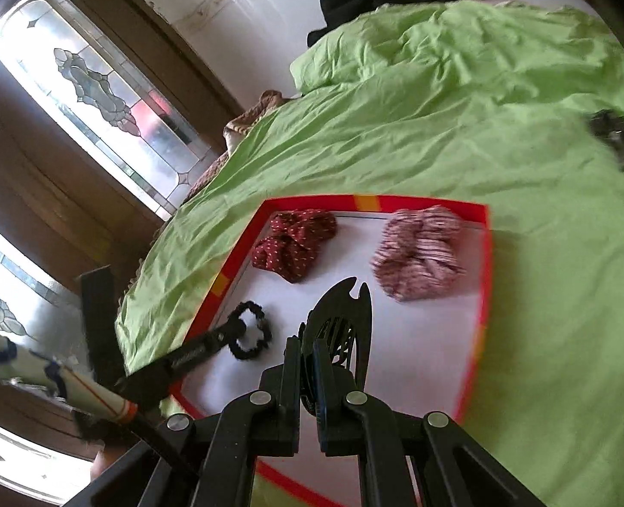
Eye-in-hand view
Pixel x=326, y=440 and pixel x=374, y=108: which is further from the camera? pixel x=374, y=108
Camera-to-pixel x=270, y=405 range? 6.9 centimetres
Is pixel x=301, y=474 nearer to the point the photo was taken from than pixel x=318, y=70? yes
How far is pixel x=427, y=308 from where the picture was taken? 19.0 centimetres
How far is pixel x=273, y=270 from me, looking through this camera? 26.8 centimetres
